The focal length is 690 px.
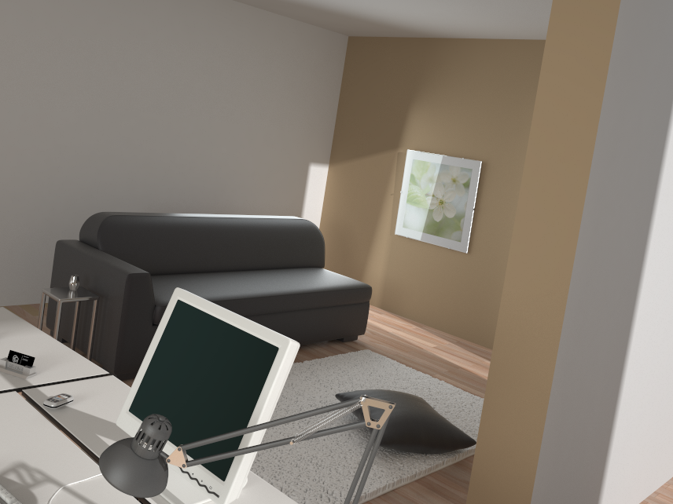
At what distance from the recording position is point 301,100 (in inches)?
265

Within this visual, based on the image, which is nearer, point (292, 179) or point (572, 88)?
point (572, 88)

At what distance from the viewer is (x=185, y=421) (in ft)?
5.61

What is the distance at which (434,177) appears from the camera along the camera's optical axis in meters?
6.27

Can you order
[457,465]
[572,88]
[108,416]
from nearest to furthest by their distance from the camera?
[108,416]
[572,88]
[457,465]

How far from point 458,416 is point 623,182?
82.9 inches

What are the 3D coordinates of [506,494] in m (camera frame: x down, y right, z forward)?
(0.89, 0.63, 2.67)

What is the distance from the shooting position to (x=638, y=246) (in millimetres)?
2902

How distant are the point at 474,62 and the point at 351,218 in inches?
78.6

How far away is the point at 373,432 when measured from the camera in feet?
4.12

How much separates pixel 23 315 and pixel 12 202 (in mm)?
804

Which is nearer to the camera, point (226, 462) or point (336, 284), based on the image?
point (226, 462)

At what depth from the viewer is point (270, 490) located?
1.80 metres

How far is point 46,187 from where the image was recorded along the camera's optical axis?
16.7 ft

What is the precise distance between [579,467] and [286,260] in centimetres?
312

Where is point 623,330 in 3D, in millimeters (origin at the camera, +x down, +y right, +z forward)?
(329, 1211, 2969)

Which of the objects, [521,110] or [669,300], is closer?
[669,300]

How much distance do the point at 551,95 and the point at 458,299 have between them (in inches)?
151

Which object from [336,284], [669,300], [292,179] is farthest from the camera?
[292,179]

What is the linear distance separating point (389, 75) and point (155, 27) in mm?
2331

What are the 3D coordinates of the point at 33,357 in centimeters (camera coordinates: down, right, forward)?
(34, -97, 226)

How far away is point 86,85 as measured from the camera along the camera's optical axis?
16.8 feet

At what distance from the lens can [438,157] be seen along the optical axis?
20.5 feet
